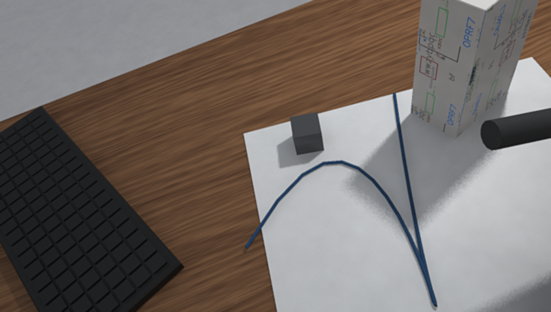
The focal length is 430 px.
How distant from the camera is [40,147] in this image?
55.8 cm

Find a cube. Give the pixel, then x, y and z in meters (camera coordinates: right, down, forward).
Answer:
(307, 133), at (0.034, -0.024, 0.470)

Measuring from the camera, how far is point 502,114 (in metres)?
0.48

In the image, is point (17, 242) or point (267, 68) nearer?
point (17, 242)

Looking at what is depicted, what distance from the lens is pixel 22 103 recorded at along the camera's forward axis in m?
1.91

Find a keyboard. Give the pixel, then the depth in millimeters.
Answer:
(73, 226), 471 millimeters

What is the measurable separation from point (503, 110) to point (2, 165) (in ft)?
2.01

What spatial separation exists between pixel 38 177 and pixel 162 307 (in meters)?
0.24

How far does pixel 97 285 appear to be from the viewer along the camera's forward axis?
0.42 metres

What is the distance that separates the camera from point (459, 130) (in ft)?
1.52

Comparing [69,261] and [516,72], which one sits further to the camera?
[516,72]

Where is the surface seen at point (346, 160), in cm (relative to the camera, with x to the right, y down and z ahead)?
(7.9, 0.5, 47.7)

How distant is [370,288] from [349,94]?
248 millimetres

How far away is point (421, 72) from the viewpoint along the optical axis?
444mm

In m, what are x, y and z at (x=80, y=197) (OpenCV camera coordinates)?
(-0.224, 0.048, 0.494)

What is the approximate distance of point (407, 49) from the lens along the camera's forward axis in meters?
0.57

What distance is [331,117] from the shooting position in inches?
20.45

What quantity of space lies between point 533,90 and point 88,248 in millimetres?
520

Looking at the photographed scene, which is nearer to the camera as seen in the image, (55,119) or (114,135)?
(114,135)
